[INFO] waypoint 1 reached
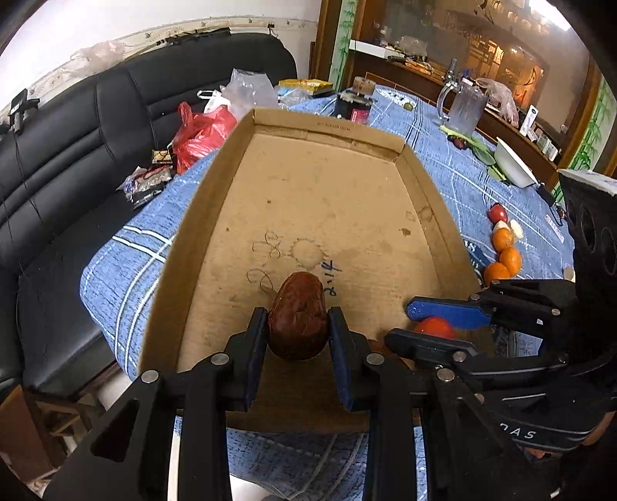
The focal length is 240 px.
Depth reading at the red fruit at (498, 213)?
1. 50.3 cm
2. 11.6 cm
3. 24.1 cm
3
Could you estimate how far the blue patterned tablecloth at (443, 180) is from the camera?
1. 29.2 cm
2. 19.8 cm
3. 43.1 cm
1
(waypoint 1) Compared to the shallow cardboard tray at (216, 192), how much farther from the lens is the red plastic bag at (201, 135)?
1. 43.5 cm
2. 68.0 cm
1
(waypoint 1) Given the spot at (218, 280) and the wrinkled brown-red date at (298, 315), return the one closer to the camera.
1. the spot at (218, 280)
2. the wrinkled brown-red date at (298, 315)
2
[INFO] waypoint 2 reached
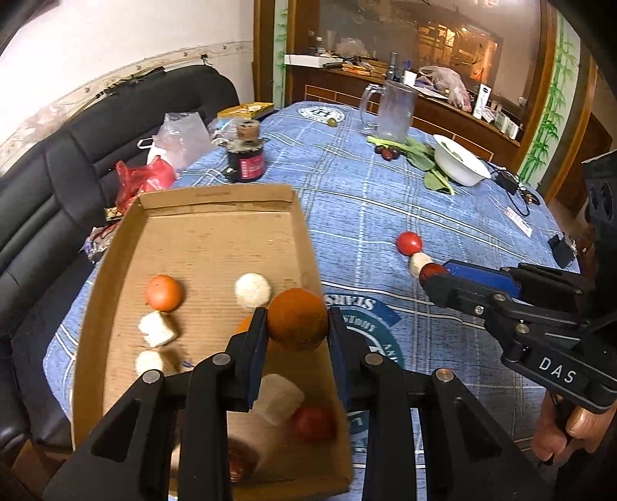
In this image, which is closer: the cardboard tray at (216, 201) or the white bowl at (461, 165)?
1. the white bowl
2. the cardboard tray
2
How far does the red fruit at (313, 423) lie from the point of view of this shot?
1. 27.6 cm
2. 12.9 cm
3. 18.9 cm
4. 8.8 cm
2
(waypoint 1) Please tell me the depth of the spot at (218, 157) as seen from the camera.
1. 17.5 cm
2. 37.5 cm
1
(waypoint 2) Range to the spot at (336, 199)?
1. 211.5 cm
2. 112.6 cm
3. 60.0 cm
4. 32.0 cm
4
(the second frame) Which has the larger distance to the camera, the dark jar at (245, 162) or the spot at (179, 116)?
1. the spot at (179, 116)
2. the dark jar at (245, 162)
1
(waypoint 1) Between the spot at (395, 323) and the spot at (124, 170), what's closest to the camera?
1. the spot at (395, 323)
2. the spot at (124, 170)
1
